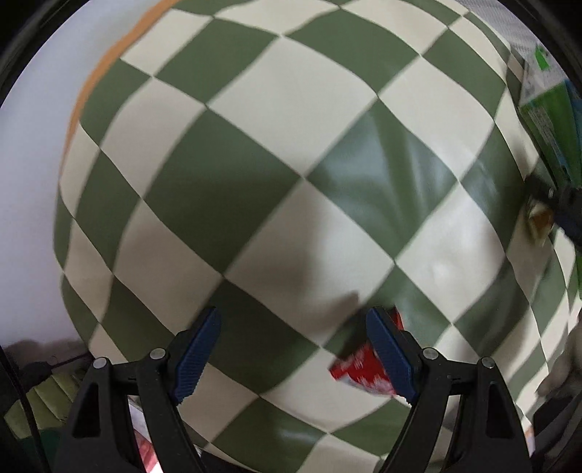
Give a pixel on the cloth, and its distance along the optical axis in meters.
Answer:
[255,146], 0.114 meters

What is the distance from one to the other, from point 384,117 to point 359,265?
8.9cm

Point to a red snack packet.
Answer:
(358, 368)

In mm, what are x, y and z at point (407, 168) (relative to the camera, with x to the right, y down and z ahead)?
(68, -46, 113)

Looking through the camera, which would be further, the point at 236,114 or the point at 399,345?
the point at 236,114

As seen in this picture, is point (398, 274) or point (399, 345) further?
point (398, 274)

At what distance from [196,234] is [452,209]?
0.513 ft

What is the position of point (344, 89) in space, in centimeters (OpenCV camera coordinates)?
(3.1, -9.4, 10.7)

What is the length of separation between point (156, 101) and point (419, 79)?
0.18m

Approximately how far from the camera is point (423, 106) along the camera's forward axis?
0.10m

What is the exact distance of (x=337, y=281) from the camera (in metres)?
0.12

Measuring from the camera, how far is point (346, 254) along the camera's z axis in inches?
4.74

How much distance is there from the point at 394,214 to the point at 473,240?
2.43 inches

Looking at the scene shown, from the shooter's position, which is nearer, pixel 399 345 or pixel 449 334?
pixel 399 345

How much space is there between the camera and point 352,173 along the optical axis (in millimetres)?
115

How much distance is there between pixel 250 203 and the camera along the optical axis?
11.9 cm

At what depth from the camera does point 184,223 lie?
4.80 inches

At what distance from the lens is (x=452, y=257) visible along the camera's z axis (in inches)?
4.58

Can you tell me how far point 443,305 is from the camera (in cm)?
11.9
